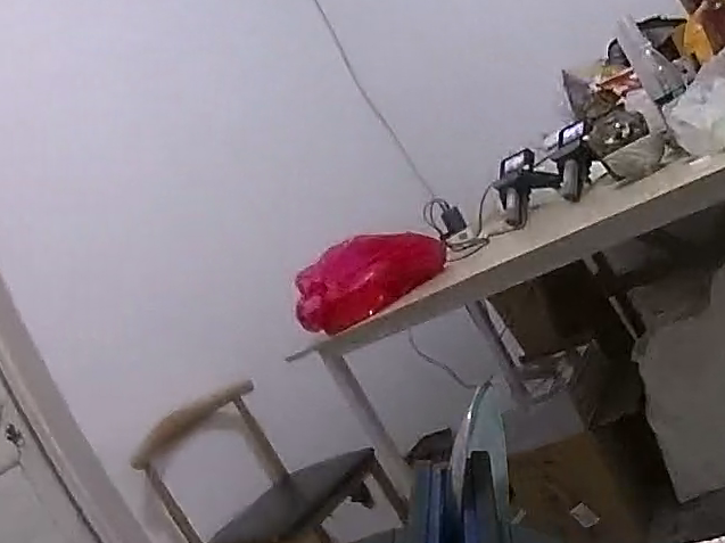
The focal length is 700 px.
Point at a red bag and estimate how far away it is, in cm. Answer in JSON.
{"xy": [360, 274], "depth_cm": 133.7}
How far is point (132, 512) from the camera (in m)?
1.563
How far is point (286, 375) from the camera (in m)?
2.016
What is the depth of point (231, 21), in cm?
231.2
